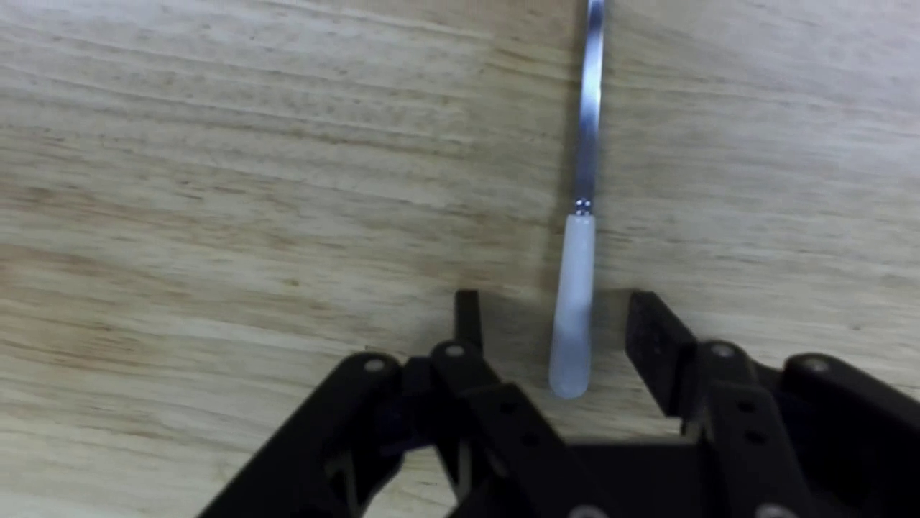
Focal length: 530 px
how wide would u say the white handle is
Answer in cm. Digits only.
1.1
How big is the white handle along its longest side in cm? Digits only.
5.9
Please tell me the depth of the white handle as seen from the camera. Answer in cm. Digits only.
16.6
